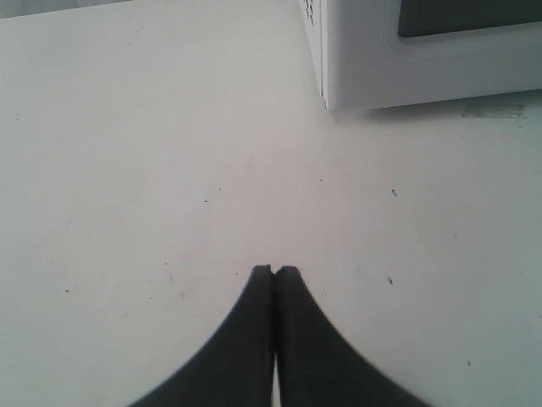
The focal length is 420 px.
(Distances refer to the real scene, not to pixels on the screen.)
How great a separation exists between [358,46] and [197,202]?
0.166 meters

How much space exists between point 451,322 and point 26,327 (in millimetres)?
248

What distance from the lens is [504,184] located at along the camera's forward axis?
0.993 feet

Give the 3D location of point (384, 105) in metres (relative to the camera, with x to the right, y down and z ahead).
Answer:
(0.096, -0.066, 0.347)

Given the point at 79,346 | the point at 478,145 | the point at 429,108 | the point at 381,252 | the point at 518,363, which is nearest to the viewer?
the point at 518,363

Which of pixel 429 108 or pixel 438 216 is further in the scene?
pixel 429 108

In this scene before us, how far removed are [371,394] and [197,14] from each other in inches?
24.00

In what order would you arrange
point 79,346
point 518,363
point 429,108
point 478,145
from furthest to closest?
1. point 429,108
2. point 478,145
3. point 79,346
4. point 518,363

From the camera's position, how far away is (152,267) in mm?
278

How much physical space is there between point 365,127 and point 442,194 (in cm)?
9.7

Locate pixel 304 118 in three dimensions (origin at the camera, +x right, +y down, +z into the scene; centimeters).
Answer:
(3.2, -6.2, 38.7)

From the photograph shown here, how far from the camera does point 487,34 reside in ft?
1.018

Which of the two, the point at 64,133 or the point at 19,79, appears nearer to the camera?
the point at 64,133

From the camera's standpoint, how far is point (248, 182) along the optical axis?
1.085ft

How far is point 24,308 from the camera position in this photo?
26.4 cm

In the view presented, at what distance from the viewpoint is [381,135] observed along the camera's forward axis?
35.8 centimetres

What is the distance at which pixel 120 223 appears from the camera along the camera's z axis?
311mm

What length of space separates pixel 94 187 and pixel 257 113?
16.0cm

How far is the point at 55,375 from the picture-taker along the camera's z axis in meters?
0.231

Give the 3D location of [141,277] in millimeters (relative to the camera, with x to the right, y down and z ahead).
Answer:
(-84, 61, 273)

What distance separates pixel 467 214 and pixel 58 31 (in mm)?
590

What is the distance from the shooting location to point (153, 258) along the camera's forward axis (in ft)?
0.931
